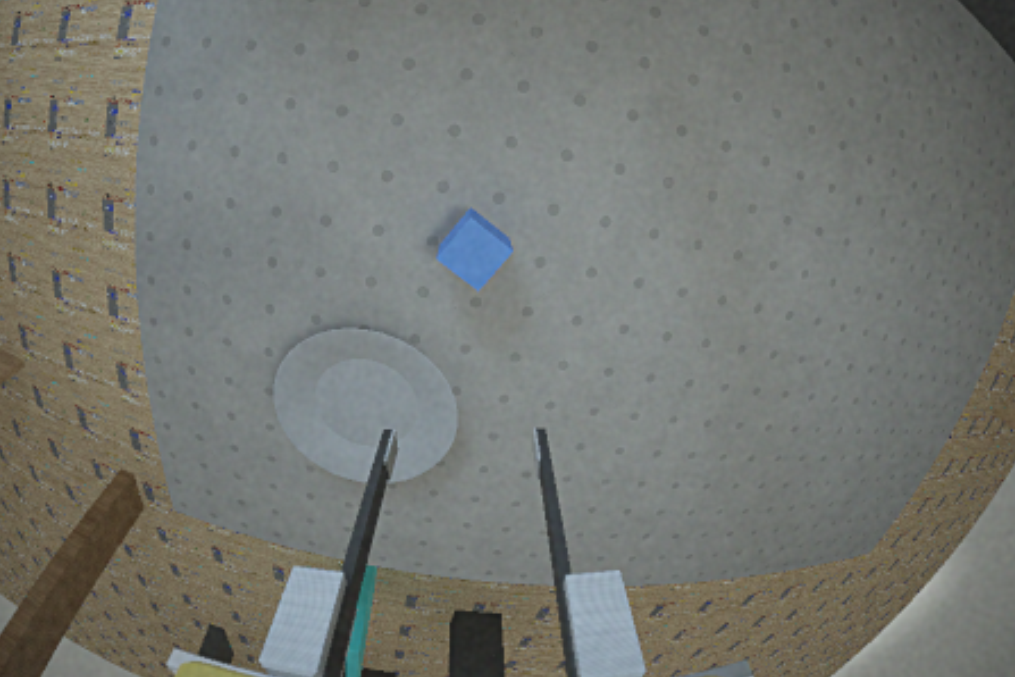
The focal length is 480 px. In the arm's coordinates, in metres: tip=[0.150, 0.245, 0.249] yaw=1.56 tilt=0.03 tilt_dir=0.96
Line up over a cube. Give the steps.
Cube: pixel (475, 248)
Where the gripper would land: (468, 244)
Offset right in the picture ≈ 0.006 m
Offset up in the picture ≈ -0.005 m
Picture right, in the arm's axes = (cos(yaw), sin(yaw)) = (cos(1.56), sin(1.56)) = (0.011, 1.000)
Picture up, in the arm's axes = (-sin(yaw), cos(yaw)) = (-1.000, 0.011)
Move = offset right · picture right + offset up · picture up = 0.006 · (0.011, 1.000) + (-0.005) · (-1.000, 0.011) = (0.005, 0.006) m
New position = tip + move = (0.150, 0.245) + (0.005, 0.006) = (0.155, 0.251) m
Length of the move = √(0.005² + 0.006²) = 0.008 m
Lined up before moving (within 0.02 m)? 0.008 < 0.02, so yes
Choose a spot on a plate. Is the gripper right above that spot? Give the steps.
Plate: pixel (364, 398)
Where the gripper would land: (468, 244)
Offset right in the picture ≈ -0.128 m
Offset up in the picture ≈ -0.189 m
Picture right, in the arm's axes = (cos(yaw), sin(yaw)) = (cos(1.56), sin(1.56)) = (0.011, 1.000)
Picture up, in the arm's axes = (-sin(yaw), cos(yaw)) = (-1.000, 0.011)
Move = offset right · picture right + offset up · picture up = -0.128 · (0.011, 1.000) + (-0.189) · (-1.000, 0.011) = (0.188, -0.130) m
New position = tip + move = (0.150, 0.245) + (0.188, -0.130) = (0.338, 0.115) m
Length of the move = √(0.188² + (-0.130)²) = 0.229 m
Lined up (within 0.02 m)? 0.229 ≥ 0.02, so no
